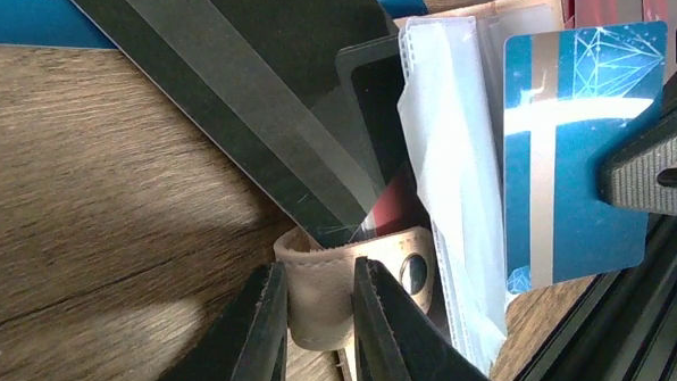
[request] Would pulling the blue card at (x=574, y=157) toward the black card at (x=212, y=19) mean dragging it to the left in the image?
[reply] yes
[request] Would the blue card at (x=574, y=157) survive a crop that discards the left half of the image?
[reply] yes
